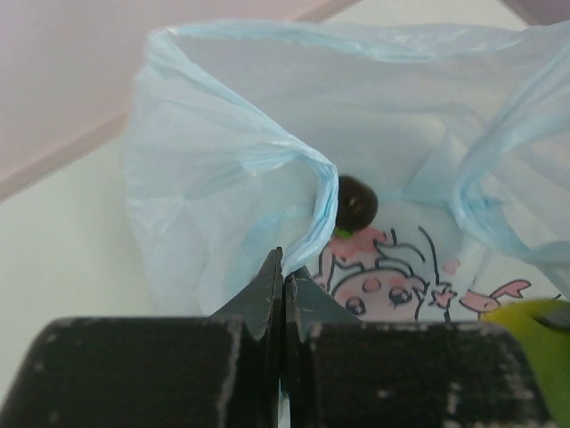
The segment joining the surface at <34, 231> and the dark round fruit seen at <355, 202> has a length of 35.9 cm.
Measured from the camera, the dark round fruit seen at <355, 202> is 40.6 cm away.
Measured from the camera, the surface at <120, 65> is 39.8 cm away.
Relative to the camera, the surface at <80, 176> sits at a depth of 41.1 cm.
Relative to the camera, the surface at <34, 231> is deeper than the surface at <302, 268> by 26.3 cm.
